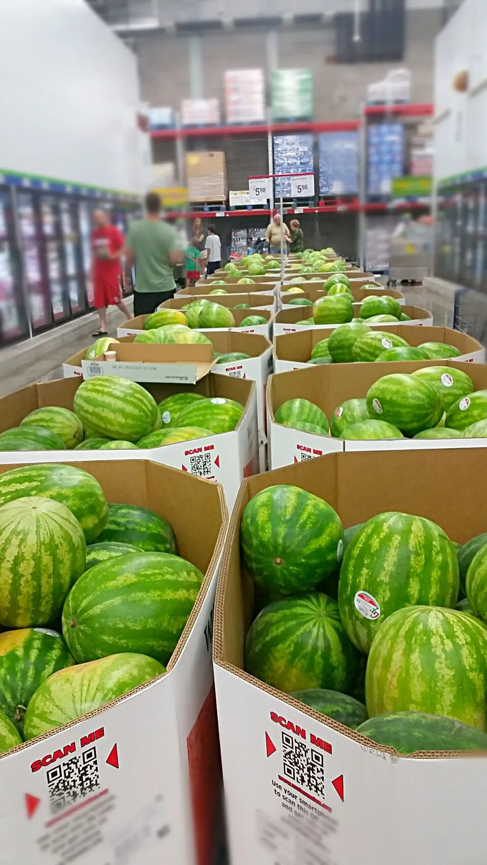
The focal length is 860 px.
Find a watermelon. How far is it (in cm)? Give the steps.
Position in the image: (393, 572)
Endpoints: (341, 618), (442, 530)
Apparent size = √((442 - 341)² + (618 - 530)²) = 134 px
Physical size ≈ 31.4 cm
Distance = focal length · physical size / apparent size = 860 · 31.4 / 134 = 201.5 cm
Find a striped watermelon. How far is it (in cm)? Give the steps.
Position in the image: (85, 690)
Endpoints: (25, 720), (153, 659)
Apparent size = √((153 - 25)² + (720 - 659)²) = 142 px
Physical size ≈ 29.9 cm
Distance = focal length · physical size / apparent size = 860 · 29.9 / 142 = 181.1 cm
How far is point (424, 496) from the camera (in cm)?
240.6
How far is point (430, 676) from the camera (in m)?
1.81
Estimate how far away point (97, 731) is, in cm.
163.3
